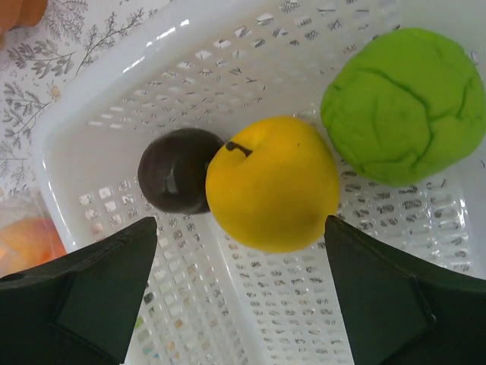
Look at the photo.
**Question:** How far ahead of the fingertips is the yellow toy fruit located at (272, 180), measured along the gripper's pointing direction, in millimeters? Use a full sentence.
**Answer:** Along where the gripper points, the separation between its tips and the yellow toy fruit located at (272, 180) is 14 mm.

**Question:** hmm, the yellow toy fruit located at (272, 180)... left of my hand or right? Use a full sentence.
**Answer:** The yellow toy fruit located at (272, 180) lies to the gripper's right.

